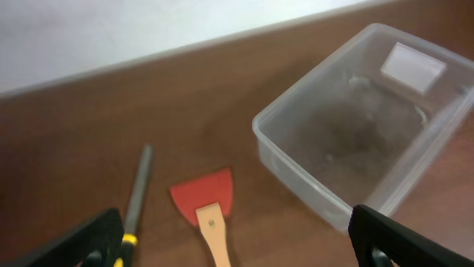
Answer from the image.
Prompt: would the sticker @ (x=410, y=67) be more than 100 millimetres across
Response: nope

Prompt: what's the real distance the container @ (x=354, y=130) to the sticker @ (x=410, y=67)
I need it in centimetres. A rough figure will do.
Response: about 15 centimetres

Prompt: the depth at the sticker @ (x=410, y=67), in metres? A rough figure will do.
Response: about 0.42 metres

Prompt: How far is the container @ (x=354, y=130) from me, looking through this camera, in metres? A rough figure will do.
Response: about 0.42 metres

